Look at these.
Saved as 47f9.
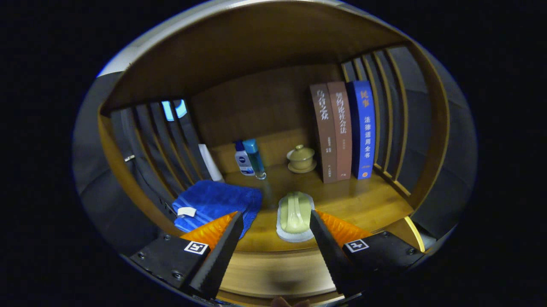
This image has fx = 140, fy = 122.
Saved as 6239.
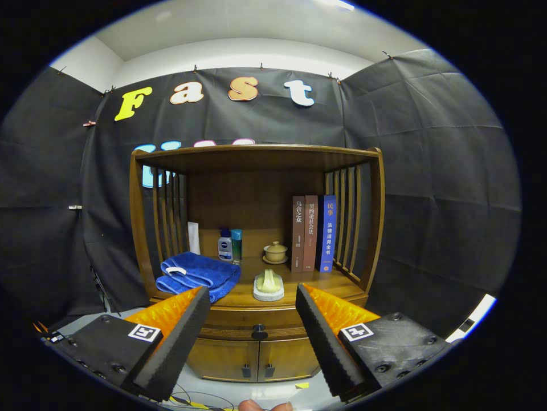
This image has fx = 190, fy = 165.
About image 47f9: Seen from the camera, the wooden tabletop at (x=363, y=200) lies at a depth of 25 cm.
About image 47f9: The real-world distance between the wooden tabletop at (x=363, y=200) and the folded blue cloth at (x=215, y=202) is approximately 31 cm.
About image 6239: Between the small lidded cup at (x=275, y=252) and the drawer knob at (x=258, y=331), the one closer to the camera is the drawer knob.
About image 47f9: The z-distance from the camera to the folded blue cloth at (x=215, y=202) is 26 cm.
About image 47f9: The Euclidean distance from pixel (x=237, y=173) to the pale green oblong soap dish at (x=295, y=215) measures 35 cm.
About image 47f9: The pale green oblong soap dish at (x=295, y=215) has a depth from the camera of 21 cm.
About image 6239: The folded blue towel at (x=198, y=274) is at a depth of 40 cm.
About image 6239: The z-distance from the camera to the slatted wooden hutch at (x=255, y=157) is 43 cm.
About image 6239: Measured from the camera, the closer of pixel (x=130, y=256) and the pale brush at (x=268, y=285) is the pale brush at (x=268, y=285).
